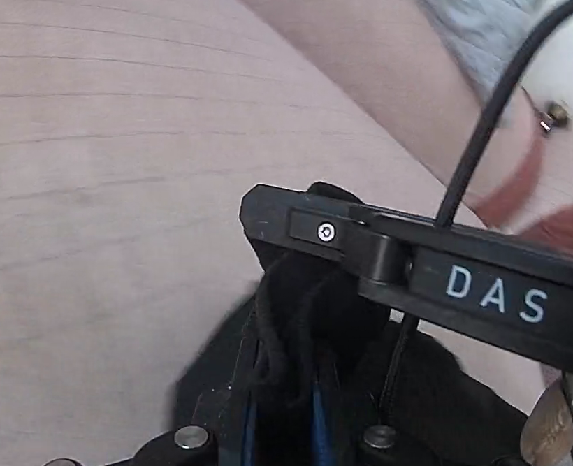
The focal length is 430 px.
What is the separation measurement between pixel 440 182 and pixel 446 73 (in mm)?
193

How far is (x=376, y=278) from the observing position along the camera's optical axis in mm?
92

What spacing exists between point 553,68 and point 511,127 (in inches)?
13.14

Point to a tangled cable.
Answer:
[497, 106]

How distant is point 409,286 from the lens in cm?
9.0

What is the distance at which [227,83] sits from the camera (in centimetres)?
35.9

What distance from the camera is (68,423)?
14.2 cm

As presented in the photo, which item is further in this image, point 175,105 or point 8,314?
point 175,105

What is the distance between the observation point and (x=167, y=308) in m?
0.208

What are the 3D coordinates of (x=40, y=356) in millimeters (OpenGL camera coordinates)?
(-99, -50, -149)

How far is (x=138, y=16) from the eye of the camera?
1.041ft

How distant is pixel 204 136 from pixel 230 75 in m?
0.100

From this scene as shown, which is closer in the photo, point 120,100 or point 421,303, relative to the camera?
point 421,303

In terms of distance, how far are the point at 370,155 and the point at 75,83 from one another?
0.347m

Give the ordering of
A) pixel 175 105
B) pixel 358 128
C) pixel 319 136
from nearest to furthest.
pixel 175 105
pixel 319 136
pixel 358 128

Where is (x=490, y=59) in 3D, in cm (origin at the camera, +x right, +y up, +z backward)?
(29.7, 25.4, -54.0)

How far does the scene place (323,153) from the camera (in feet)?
1.359

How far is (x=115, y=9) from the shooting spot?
300 millimetres
